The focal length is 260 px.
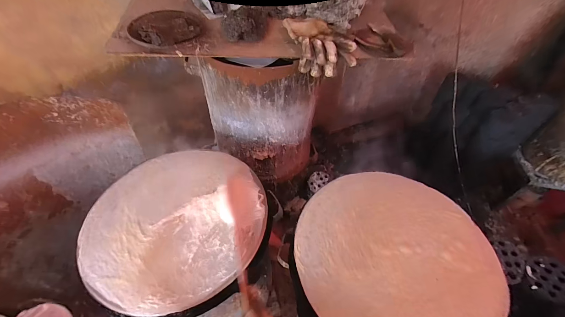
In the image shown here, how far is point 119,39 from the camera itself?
0.582 m

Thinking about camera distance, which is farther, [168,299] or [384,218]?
[384,218]

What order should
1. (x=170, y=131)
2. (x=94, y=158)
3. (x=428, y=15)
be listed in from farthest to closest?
1. (x=428, y=15)
2. (x=170, y=131)
3. (x=94, y=158)

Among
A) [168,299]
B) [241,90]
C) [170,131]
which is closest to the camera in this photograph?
[168,299]

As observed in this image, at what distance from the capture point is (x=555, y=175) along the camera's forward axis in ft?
4.440

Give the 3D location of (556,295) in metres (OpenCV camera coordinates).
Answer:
(0.579, 0.290, 0.545)

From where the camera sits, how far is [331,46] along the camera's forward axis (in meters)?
0.575

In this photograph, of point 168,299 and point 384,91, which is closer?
point 168,299

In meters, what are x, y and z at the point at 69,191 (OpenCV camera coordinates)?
(-0.697, 0.107, 0.844)

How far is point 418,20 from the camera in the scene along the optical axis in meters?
1.401

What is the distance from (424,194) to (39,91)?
4.387 feet

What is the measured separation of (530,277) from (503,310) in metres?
0.210

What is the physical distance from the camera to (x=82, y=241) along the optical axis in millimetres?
525

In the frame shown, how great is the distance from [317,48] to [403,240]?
17.48 inches

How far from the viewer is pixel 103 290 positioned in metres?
0.467

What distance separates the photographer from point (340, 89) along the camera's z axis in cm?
153.0

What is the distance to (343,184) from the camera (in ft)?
1.973

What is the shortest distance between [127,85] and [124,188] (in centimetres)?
63.1

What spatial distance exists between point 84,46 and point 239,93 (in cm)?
66.6

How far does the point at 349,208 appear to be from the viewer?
1.882 ft

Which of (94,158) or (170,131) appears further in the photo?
(170,131)

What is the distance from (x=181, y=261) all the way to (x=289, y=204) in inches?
29.23

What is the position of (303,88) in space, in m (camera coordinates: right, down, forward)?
(0.057, -0.189, 0.695)
